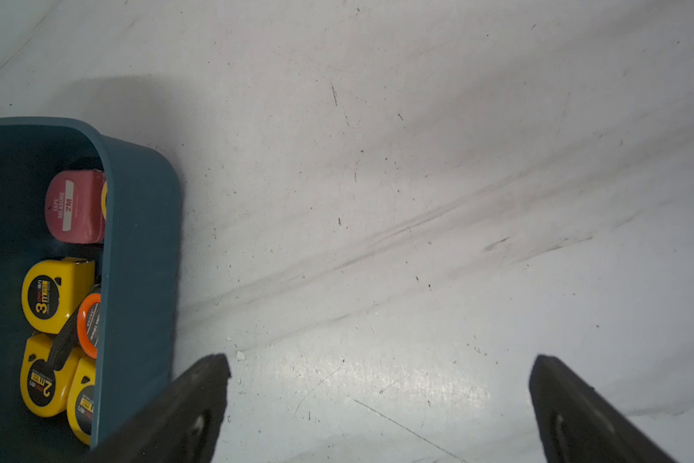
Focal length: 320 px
what's the forward distance to the dark teal storage box at column 0, row 439 from the fingertips along the gripper's pointing direction
Use mm. No need to be exact.
=> 84 mm
From the wrist camera, does the dark teal storage box at column 0, row 439 show up left or right of the gripper?
=> left
